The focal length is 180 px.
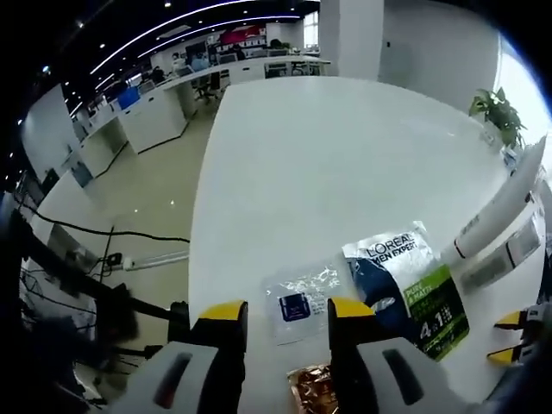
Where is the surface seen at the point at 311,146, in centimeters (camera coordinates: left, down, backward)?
(-4.4, -11.4, -27.2)

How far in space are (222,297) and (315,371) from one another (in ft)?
0.339

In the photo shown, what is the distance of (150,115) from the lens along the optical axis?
147.6 cm

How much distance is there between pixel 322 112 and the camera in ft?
1.177

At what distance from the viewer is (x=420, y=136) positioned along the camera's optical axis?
1.024 feet

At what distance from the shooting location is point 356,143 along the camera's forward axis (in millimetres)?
276

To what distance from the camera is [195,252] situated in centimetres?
17.3

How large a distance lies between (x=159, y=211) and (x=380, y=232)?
4.858ft

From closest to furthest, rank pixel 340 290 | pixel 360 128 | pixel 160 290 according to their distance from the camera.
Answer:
pixel 340 290 → pixel 360 128 → pixel 160 290

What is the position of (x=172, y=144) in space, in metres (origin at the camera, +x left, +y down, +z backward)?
(1.381, -0.907, -1.814)

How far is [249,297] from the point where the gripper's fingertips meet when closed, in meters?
0.040

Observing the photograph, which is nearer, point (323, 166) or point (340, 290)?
point (340, 290)

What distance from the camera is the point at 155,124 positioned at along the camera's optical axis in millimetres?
1608

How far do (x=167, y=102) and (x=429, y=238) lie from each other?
2.458 meters

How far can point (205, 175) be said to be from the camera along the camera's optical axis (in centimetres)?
24.6

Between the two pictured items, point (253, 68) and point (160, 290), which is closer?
point (160, 290)

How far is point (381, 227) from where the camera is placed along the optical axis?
17.9 cm

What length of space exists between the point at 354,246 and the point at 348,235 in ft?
0.045

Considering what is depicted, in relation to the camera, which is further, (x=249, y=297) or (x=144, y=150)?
(x=144, y=150)

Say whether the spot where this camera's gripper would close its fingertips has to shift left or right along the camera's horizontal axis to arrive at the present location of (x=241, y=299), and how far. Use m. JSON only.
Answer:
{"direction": "left", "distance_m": 0.035}

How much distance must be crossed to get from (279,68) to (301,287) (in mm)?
3554

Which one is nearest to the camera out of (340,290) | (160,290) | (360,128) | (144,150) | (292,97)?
(340,290)

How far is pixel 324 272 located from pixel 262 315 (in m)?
0.067

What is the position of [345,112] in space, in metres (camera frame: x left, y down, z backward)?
(-0.145, -0.250, -0.363)

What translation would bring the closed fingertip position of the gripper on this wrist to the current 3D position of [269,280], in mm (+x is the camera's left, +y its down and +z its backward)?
(11, 5, -30)

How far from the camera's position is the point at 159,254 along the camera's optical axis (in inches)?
38.08

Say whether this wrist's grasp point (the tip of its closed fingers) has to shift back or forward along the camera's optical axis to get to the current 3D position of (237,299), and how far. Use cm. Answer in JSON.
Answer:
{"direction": "forward", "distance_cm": 2.0}
